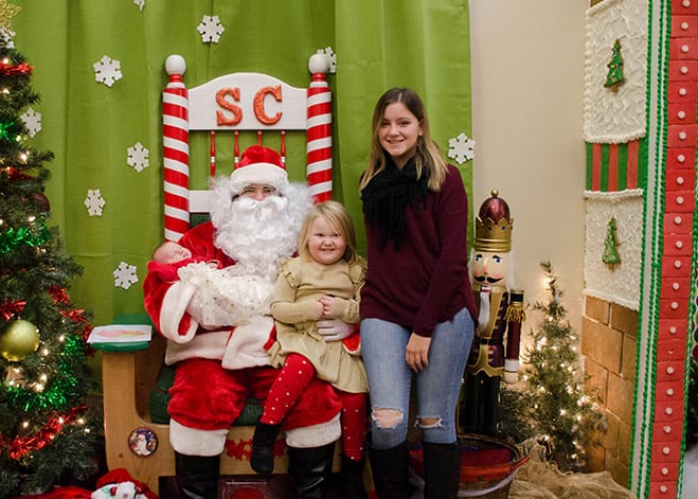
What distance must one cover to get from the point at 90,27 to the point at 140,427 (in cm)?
191

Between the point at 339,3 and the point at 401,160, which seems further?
the point at 339,3

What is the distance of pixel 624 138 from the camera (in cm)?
287

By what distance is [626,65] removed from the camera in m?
2.89

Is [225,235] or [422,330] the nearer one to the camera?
[422,330]

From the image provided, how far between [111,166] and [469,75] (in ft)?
5.86

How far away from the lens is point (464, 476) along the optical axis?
99.5 inches

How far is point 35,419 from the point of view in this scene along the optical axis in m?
2.47

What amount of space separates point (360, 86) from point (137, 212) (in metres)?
1.27

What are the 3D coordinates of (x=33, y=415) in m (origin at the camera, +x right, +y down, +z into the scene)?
(-1.16, 0.61, 2.46)

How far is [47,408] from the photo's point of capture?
2503 millimetres

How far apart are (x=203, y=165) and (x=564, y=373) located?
1976 mm

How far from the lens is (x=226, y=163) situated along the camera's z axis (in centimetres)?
330

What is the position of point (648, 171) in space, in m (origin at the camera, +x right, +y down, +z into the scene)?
(1.18, -0.31, 2.65)

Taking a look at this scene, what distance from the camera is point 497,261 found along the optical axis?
9.58 feet

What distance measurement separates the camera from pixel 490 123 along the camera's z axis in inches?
134

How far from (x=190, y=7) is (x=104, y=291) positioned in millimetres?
1448

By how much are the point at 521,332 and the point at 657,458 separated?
90 cm

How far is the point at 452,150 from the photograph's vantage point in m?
3.14

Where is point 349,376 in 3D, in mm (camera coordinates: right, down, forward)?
(0, 486, 2570)

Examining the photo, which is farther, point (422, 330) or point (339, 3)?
point (339, 3)
